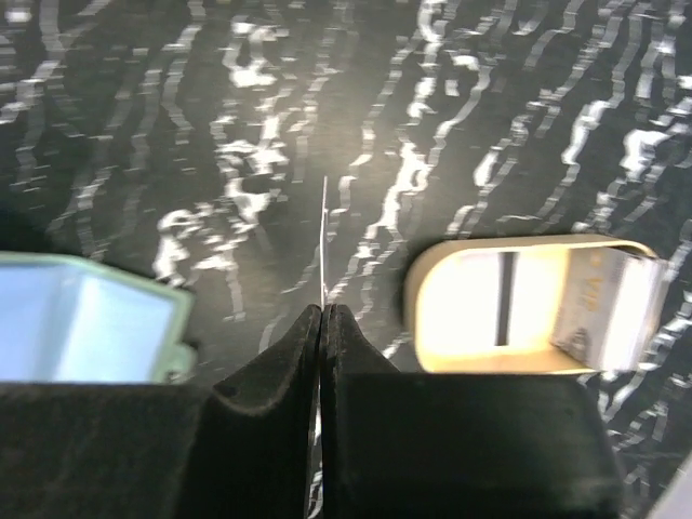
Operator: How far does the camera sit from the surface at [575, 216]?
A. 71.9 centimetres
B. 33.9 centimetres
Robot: B.
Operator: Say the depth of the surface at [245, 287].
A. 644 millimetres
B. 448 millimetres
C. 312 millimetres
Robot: C.
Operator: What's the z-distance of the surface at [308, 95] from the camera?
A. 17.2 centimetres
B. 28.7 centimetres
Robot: B.
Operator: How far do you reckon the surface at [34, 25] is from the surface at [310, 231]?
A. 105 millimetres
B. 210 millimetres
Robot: B.
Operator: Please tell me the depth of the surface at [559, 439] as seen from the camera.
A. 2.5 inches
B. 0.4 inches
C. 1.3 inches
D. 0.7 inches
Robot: C.
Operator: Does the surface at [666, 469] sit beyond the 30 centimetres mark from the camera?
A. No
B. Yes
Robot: B.
